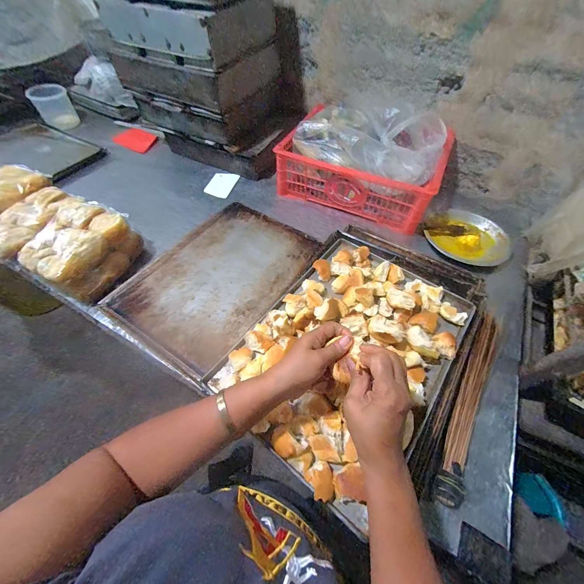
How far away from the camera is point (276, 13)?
0.670 meters

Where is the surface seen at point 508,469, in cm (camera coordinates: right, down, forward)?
(36.0, 29.4, 42.9)

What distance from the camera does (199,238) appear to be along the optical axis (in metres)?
0.699

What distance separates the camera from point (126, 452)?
287mm

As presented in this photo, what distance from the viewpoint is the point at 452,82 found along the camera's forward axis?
2.239 feet

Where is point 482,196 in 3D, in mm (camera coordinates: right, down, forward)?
(608, -304, 827)

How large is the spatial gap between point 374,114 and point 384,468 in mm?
813

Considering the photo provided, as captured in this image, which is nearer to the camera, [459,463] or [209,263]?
[459,463]

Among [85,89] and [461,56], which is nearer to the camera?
[461,56]

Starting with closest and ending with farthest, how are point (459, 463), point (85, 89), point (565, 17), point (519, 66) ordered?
1. point (459, 463)
2. point (565, 17)
3. point (519, 66)
4. point (85, 89)

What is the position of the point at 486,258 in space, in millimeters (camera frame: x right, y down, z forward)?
(505, -86, 673)

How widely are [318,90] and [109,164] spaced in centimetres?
77.0

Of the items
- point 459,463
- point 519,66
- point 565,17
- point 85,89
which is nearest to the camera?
point 459,463

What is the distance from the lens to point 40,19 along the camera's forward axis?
0.849 m

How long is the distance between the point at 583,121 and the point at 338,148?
569 millimetres

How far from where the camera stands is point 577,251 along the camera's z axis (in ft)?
1.634

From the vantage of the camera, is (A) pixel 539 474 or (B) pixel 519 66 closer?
(B) pixel 519 66

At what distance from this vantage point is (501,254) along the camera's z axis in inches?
26.44

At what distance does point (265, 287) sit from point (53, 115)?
1.159 meters

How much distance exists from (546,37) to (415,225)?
44.5 centimetres

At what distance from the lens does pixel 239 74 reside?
0.670 m

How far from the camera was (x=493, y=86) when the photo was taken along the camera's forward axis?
25.53 inches

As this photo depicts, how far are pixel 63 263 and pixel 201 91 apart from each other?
533 mm
